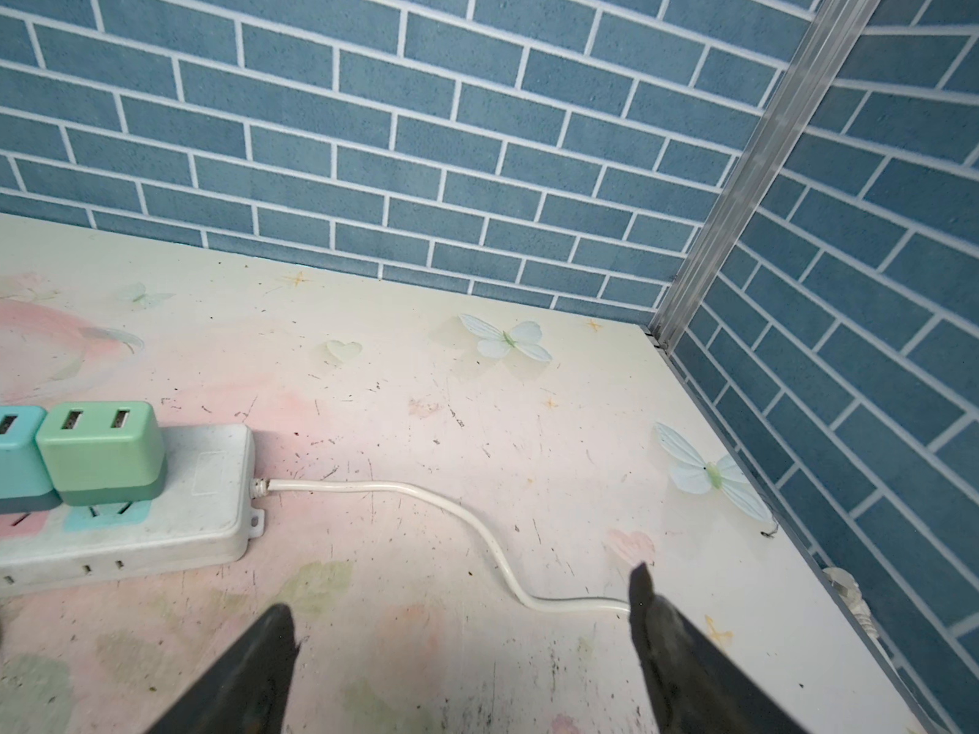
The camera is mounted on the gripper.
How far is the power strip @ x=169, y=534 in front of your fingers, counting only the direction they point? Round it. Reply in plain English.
9 centimeters forward.
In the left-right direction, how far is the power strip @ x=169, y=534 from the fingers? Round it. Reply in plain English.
About 15 centimeters to the left, I think.
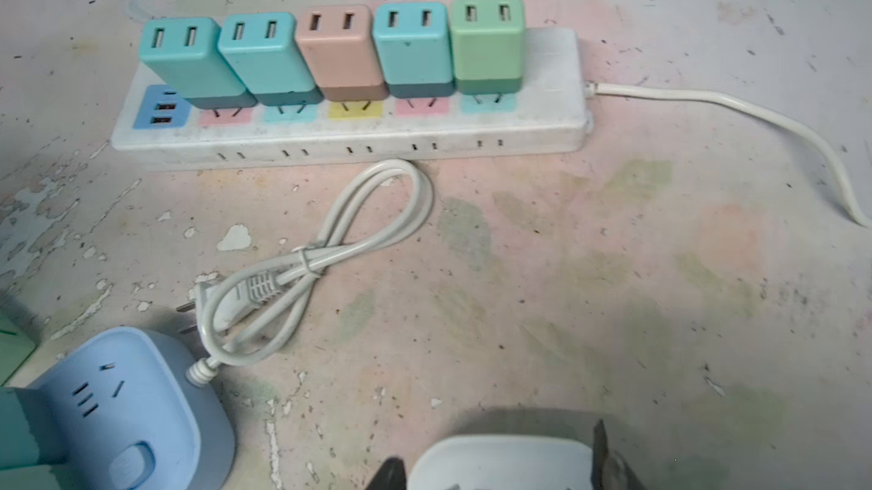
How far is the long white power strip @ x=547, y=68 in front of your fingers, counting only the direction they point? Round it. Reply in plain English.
22 centimeters forward.
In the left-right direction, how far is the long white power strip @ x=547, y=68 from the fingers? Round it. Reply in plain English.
About 4 centimeters to the right, I think.
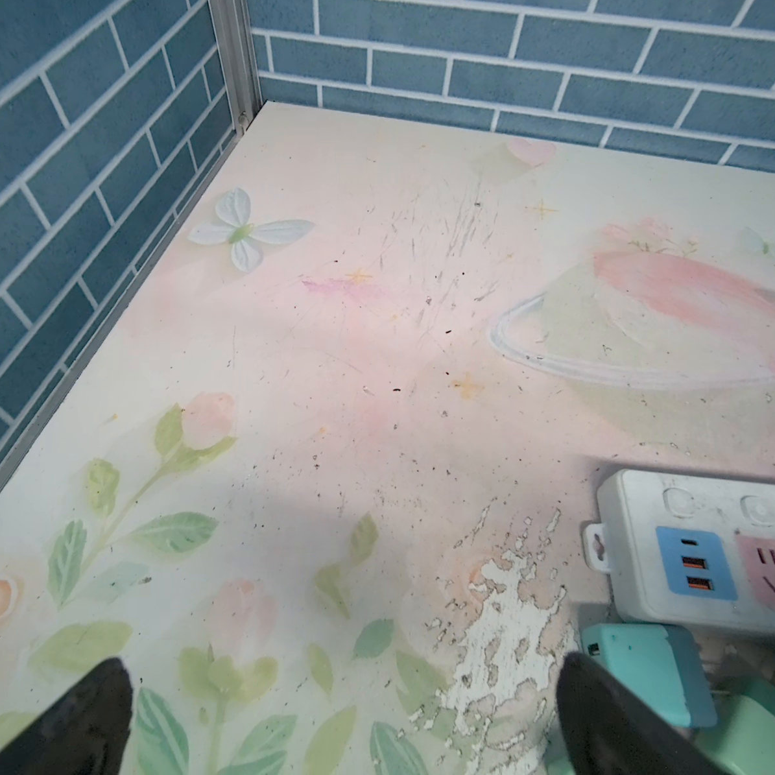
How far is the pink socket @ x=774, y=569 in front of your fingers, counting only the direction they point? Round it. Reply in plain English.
11 centimeters forward.
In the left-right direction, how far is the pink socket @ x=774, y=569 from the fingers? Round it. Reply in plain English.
About 24 centimeters to the right, I think.
